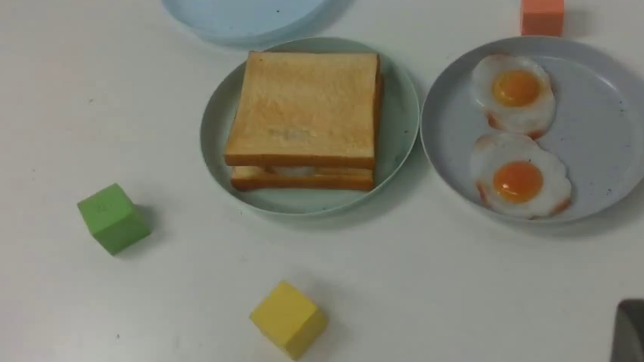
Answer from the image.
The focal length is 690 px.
Suppose the image is rotated 180 degrees. Which of the green block seen at column 110, row 214 or the yellow block seen at column 289, row 319 would end up nearer the bottom edge? Answer in JSON. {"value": "the green block"}
Put a dot at the midpoint of the green block seen at column 110, row 214 and the yellow block seen at column 289, row 319: is the green block seen at column 110, row 214 to the dot's left or right? Answer in JSON. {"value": "left"}
In a copy of this image mirrored left-to-right, is the yellow block seen at column 289, row 319 to the right or left of the egg seen at column 518, row 174? Answer in JSON. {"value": "right"}
A sideways reach starts at the egg seen at column 518, row 174 and ends at the green block seen at column 110, row 214. Which image direction is that, right or left? Answer in JSON. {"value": "left"}
